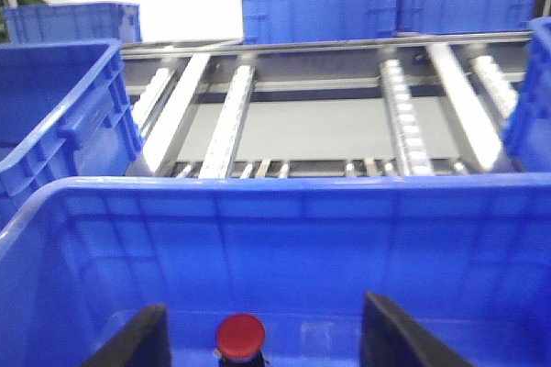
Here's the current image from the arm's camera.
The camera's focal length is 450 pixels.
fingertip-to-red button distance - 0.225 meters
sideways offset of the blue crate located at (49, 118) from fingertips - Left 0.203 meters
forward reach from the fingertips to the blue crate located at (49, 118) - 0.351 meters
